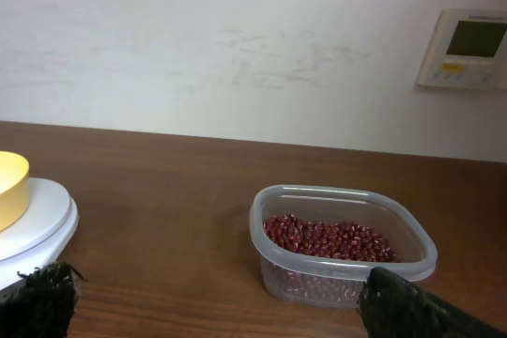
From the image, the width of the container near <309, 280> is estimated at 15.7 cm.
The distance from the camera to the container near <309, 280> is 26.4 cm.
